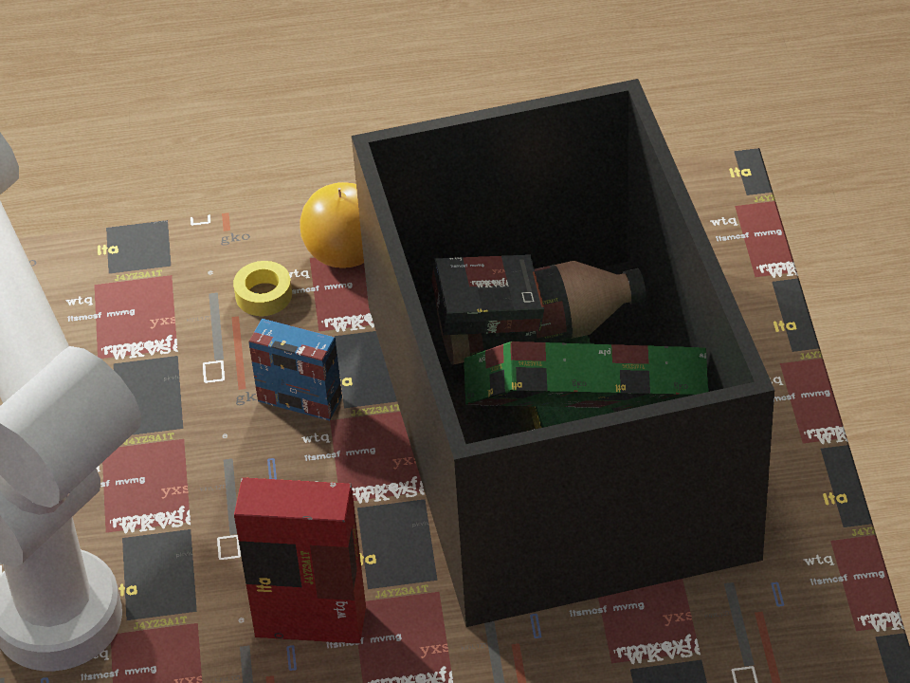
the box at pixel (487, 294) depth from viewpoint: 2.2 meters.
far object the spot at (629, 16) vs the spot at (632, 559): The spot at (629, 16).
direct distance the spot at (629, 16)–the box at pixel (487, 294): 1.9 meters.
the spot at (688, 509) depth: 2.1 meters.
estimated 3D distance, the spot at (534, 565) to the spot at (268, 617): 0.2 meters.
